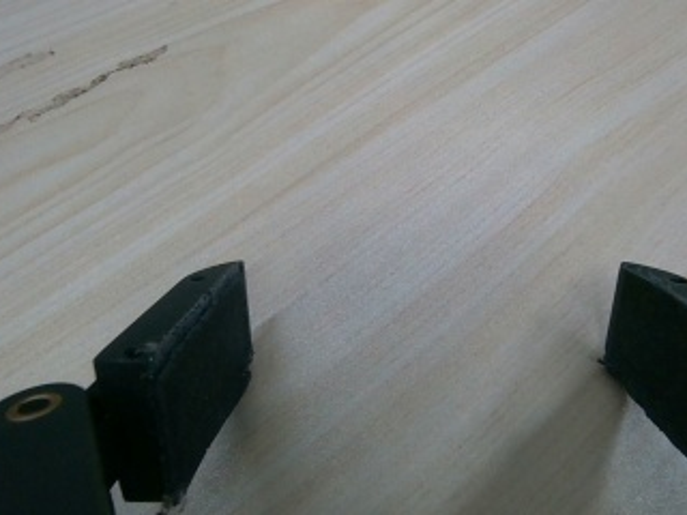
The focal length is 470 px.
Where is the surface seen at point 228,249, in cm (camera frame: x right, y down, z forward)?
(-3.0, -0.2, 12.6)

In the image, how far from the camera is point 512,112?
0.461ft

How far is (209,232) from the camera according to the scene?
0.422 ft

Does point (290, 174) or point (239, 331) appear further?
point (290, 174)

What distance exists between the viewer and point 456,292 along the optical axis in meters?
0.12

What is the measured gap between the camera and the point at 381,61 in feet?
0.51

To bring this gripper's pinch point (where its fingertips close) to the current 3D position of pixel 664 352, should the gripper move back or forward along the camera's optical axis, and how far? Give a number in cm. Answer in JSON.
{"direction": "back", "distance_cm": 3.8}

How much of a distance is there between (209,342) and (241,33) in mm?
130

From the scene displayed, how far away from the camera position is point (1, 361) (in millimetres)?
117

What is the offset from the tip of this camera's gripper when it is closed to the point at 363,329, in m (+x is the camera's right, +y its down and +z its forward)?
(-0.016, 0.011, 0.002)

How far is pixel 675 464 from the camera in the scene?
0.09m

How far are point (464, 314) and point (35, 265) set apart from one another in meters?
0.11

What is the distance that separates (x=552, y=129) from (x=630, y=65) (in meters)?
0.04

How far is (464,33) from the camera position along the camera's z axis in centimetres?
15.8

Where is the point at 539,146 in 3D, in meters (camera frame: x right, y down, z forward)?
(0.059, -0.033, 0.134)

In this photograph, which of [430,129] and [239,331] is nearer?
[239,331]

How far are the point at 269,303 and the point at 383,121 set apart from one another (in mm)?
66

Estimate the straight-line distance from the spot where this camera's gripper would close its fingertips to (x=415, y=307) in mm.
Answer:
7

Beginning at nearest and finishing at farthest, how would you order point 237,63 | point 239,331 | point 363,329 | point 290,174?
point 239,331 → point 363,329 → point 290,174 → point 237,63

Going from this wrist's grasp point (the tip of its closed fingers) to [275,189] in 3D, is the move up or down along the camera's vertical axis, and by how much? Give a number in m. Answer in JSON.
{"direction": "up", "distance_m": 0.026}

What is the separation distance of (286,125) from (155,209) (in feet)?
0.15

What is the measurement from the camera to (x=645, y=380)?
0.257ft

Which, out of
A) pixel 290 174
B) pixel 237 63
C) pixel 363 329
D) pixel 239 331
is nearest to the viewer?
pixel 239 331

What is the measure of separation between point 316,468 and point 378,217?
6.4cm

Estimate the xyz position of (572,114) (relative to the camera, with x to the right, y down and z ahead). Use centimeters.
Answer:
(7.1, -4.5, 13.8)

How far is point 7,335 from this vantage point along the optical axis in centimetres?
12.0

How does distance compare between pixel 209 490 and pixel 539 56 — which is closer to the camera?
pixel 209 490
